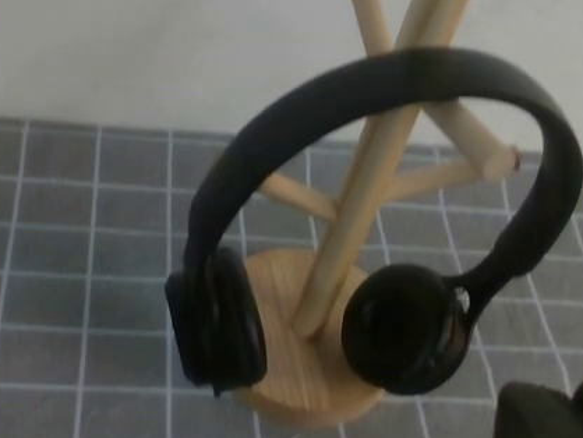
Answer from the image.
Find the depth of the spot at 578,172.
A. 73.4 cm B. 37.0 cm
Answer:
B
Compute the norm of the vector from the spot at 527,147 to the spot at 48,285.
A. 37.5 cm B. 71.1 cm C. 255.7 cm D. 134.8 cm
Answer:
A
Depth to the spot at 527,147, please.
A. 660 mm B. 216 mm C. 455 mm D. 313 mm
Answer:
A
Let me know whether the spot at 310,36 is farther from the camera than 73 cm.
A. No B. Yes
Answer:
A
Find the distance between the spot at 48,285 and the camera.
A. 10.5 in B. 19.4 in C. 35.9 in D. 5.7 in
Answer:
B
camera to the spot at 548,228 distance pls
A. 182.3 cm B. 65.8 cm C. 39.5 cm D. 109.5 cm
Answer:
C
